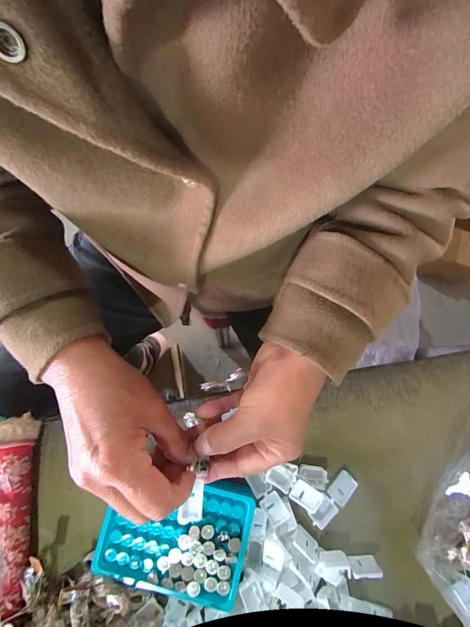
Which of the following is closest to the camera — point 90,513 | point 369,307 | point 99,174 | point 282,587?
point 99,174

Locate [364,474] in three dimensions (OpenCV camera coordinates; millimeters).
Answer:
(128, 159, 288)

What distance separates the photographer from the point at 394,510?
11.17 inches

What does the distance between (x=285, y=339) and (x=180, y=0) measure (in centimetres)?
18.6

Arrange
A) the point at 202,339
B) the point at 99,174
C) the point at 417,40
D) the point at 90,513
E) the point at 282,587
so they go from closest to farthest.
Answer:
the point at 417,40 → the point at 99,174 → the point at 282,587 → the point at 90,513 → the point at 202,339

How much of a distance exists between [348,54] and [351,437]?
0.973 ft

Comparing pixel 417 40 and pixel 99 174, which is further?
pixel 99 174

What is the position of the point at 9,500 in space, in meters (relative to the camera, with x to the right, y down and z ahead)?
(-0.213, 0.178, 0.276)

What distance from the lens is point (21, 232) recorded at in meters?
0.23

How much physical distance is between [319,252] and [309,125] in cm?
9.8

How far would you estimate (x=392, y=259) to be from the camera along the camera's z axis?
23.0 cm

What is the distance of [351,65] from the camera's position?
0.14 m

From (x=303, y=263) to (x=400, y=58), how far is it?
0.14 m

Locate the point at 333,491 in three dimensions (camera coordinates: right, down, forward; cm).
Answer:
(9.5, 17.2, 28.2)

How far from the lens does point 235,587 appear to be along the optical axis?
0.26 metres

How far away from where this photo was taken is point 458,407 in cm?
29.5

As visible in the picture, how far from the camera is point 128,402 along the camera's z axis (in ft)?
0.66

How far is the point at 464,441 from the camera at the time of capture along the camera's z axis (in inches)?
11.32

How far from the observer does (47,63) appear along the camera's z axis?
109 millimetres

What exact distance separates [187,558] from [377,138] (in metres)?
0.34

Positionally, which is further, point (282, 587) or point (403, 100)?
point (282, 587)

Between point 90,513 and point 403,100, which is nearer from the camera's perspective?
point 403,100

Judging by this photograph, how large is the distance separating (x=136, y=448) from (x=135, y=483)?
0.02 meters
